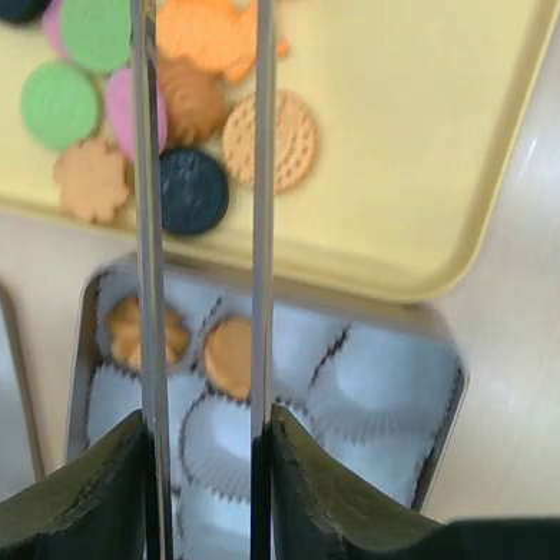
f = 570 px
Q: Which side of the swirl cookie at (194, 99) needs a block so the tan cookie at (89, 172) can't slide sideways into it, right or left, from the camera's view?
A: Left.
Q: Suppose a hand passes sideways just in front of the lens, blocking the swirl cookie at (194, 99) later than the tan cookie at (89, 172). From which side, left or right, did it enter?
A: Left.
Q: Sweeping sideways from the photo's centre, which direction gets you to the edge without ever passing the yellow tray at (417, 86), right or left?
A: Left.
